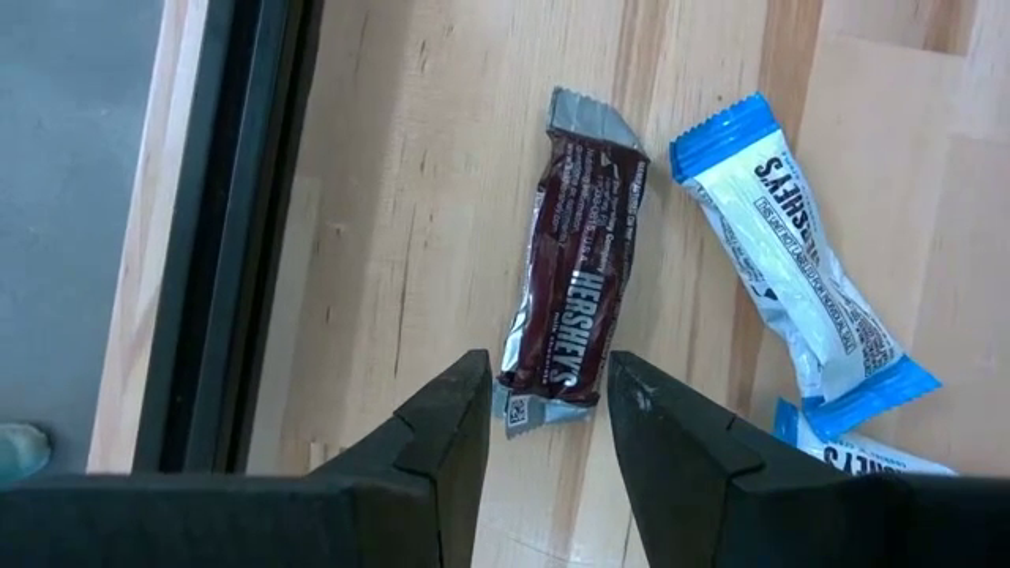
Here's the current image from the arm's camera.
If a reach ended at the dark brown candy bar at 575,291 instead of the blue-and-white bar at 797,259, which way must the arm go to fix it, left or right?
right
If the photo were rotated 90 degrees counterclockwise, would the blue-and-white bar at 797,259 appear below or above the dark brown candy bar at 575,291?
above
